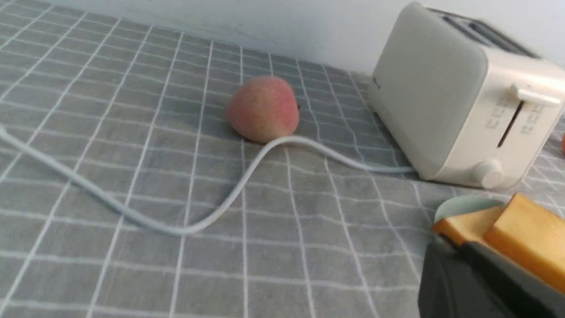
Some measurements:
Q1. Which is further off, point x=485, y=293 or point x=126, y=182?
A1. Point x=126, y=182

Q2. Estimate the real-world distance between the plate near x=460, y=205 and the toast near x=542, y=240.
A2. 3.5 inches

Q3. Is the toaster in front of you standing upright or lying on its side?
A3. Standing upright

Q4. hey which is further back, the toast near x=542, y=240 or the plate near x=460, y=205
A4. The plate

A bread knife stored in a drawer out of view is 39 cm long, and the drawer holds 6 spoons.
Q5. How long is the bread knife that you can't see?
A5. The bread knife is 39 cm long.

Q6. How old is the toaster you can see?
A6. Can't tell from the photo

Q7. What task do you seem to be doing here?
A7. Handling toast by a toaster

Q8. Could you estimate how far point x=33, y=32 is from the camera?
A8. 21.1 inches

